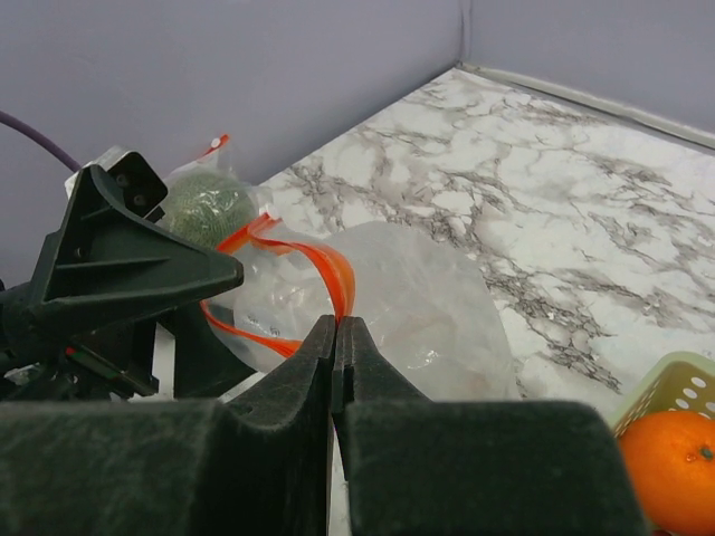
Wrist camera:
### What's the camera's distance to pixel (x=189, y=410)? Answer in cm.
3.5

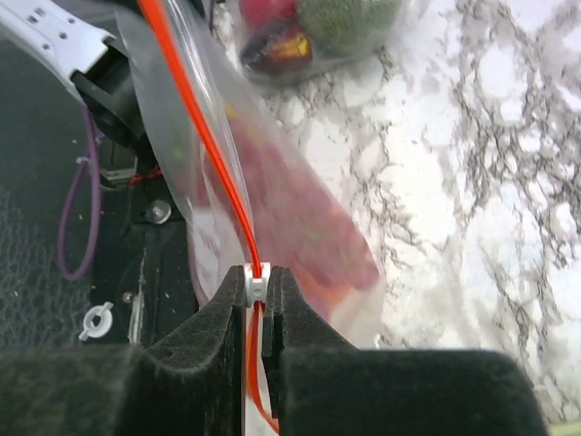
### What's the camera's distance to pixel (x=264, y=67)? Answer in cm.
46.5

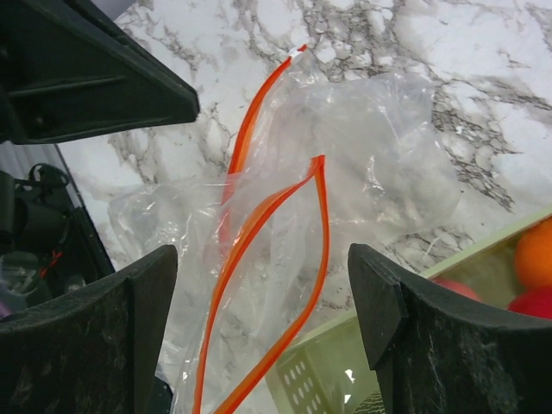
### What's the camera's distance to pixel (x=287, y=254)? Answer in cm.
35.2

